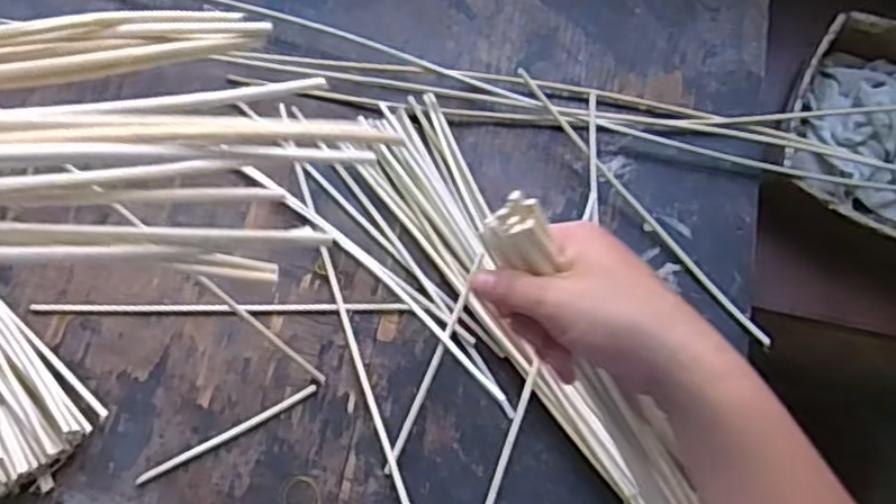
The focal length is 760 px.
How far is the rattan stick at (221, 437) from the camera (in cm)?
78.4
